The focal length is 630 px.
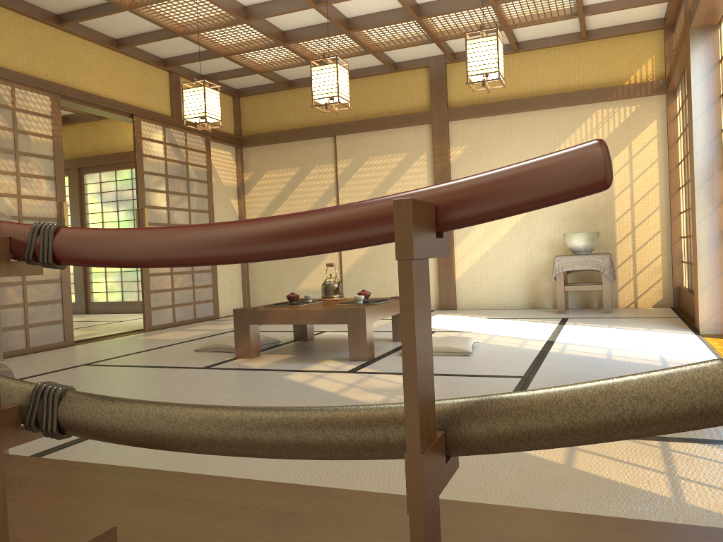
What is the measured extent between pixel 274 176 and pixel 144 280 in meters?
2.50

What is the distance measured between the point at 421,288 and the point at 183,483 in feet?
3.77

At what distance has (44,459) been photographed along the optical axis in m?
1.81

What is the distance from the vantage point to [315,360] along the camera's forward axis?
4142 millimetres

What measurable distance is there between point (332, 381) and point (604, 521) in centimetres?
229

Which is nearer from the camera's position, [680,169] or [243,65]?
[680,169]

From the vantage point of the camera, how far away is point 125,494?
59.3 inches

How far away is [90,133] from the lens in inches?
371

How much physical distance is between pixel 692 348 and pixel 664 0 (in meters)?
3.56

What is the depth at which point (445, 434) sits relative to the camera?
736 mm

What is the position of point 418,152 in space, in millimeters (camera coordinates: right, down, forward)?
(685, -1433, 7542)

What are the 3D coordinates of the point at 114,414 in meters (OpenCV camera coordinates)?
(-0.36, 0.21, 0.92)

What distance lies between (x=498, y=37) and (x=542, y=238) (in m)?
3.33

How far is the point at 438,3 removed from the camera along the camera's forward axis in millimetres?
5826

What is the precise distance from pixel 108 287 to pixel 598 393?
9.65 metres

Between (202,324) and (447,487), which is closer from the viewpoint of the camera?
(447,487)

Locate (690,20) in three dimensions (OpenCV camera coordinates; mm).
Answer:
(2364, -1797, 4495)

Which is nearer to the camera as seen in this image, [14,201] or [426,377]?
[426,377]

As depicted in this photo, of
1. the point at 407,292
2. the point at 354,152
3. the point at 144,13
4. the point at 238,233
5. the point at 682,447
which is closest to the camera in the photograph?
the point at 407,292

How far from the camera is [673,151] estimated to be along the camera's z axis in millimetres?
6452

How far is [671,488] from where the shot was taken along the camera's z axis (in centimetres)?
172

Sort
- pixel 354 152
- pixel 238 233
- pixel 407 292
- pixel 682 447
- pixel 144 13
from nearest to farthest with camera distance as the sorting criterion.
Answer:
pixel 407 292
pixel 238 233
pixel 682 447
pixel 144 13
pixel 354 152

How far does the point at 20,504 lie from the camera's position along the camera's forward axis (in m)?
1.47
